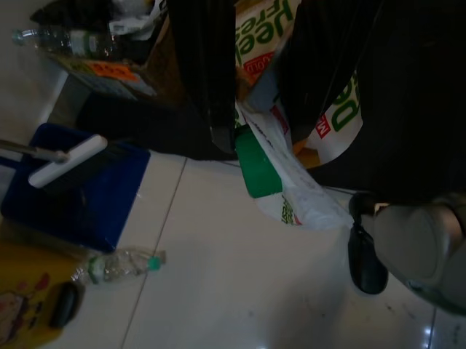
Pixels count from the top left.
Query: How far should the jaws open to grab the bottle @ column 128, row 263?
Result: ~6.5 centimetres
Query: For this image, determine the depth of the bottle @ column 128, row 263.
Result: ~64.1 centimetres
